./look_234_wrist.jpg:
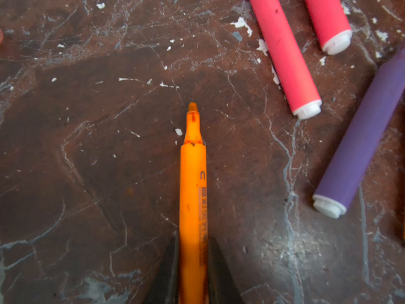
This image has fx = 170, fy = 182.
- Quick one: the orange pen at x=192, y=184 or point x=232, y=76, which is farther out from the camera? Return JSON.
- {"result": "point x=232, y=76"}
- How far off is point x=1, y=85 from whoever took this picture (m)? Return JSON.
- {"result_m": 0.115}
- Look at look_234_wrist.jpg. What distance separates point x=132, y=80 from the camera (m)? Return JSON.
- {"result_m": 0.117}
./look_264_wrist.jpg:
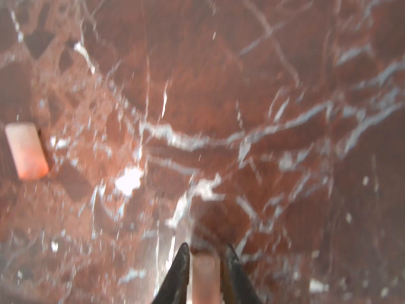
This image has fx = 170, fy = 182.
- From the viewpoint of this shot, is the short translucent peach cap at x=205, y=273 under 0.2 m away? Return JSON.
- {"result": true}
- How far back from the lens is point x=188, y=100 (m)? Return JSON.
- {"result_m": 0.106}
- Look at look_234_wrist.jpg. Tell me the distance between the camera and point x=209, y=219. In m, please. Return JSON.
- {"result_m": 0.102}
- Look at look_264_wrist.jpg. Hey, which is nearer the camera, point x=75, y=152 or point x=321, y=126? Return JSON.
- {"result": "point x=321, y=126"}
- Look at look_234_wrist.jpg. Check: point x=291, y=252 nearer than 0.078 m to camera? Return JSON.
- {"result": false}
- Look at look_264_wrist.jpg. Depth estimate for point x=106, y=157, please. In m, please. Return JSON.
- {"result_m": 0.119}
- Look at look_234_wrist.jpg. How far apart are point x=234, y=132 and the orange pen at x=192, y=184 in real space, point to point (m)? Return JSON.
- {"result_m": 0.043}
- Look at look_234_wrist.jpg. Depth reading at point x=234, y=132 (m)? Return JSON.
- {"result_m": 0.111}
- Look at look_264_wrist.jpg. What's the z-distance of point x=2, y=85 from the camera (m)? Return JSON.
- {"result_m": 0.146}
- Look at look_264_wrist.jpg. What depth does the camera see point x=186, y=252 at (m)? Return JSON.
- {"result_m": 0.084}
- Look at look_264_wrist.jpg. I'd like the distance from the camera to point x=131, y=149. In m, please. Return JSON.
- {"result_m": 0.114}
